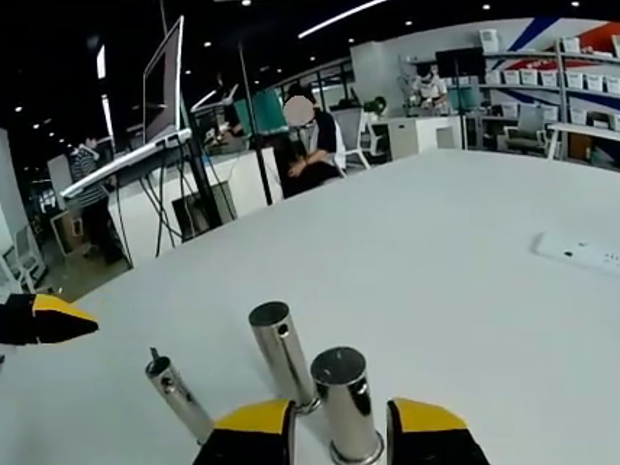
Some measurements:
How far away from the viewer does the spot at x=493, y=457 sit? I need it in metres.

0.09

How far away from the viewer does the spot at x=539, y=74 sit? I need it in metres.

3.14

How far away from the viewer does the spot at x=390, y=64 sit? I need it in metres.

4.99

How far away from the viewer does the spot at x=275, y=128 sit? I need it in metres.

1.66

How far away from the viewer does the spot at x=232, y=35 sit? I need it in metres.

1.51

